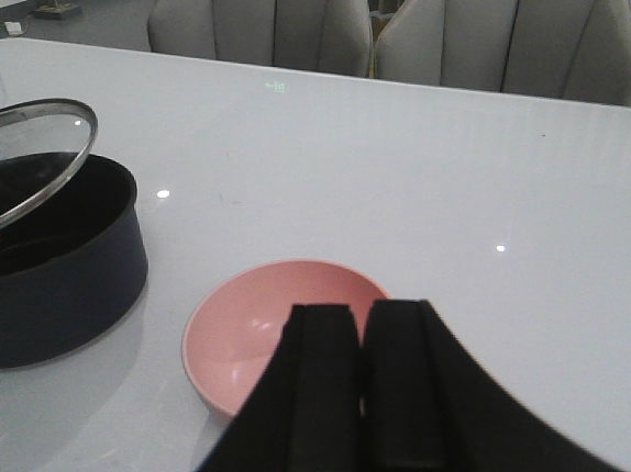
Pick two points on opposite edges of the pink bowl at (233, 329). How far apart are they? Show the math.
Physical span ≈ 12.9 cm
Edges: (188, 375), (350, 269)
Apparent span = sqrt((350 - 188)^2 + (375 - 269)^2) = 194 px
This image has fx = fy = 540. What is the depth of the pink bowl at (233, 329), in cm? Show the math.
Depth = focal length * physical span / apparent span = 540 * 12.9 / 194 = 35.9 cm
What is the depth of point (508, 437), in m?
0.072
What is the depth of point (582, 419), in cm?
34.6
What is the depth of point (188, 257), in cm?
48.3
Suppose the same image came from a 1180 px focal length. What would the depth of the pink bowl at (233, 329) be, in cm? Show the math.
Depth = focal length * physical span / apparent span = 1180 * 12.9 / 194 = 78.5 cm
